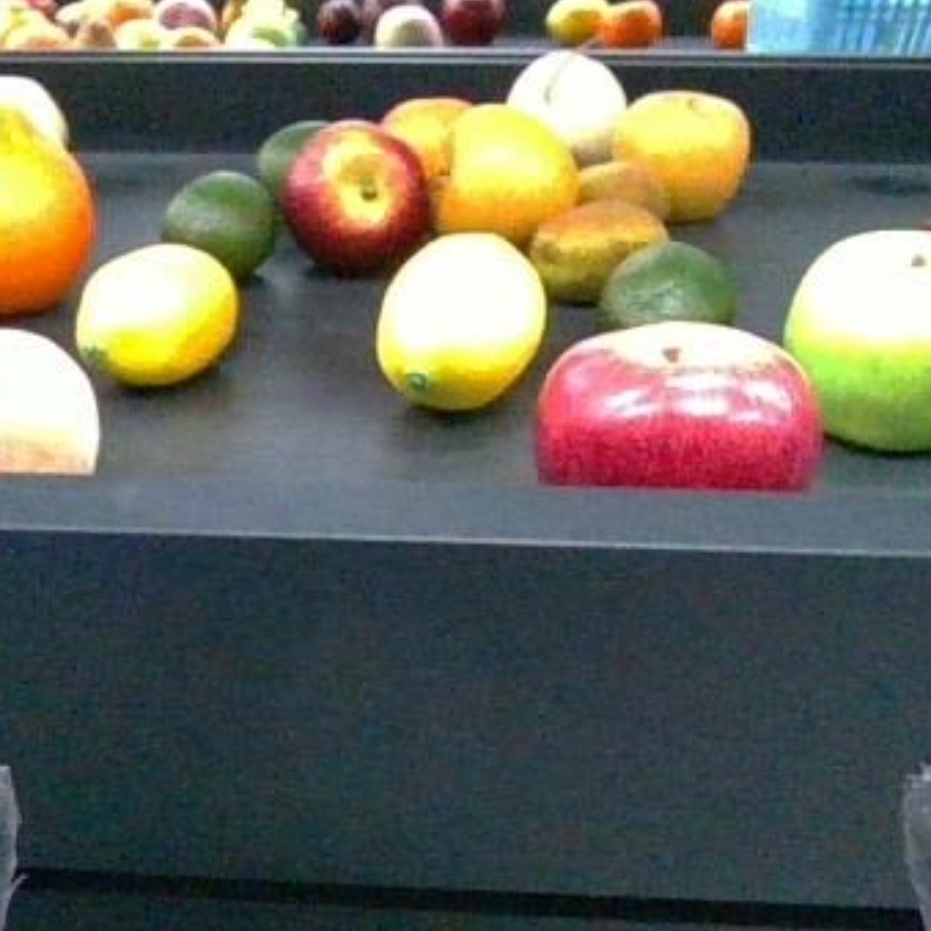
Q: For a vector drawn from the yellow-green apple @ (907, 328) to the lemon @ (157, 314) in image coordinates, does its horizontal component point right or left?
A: left
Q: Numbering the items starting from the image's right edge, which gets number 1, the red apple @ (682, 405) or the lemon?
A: the red apple
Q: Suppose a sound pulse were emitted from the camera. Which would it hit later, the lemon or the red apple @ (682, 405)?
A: the lemon
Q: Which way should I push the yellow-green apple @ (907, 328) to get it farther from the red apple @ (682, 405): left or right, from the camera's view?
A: right
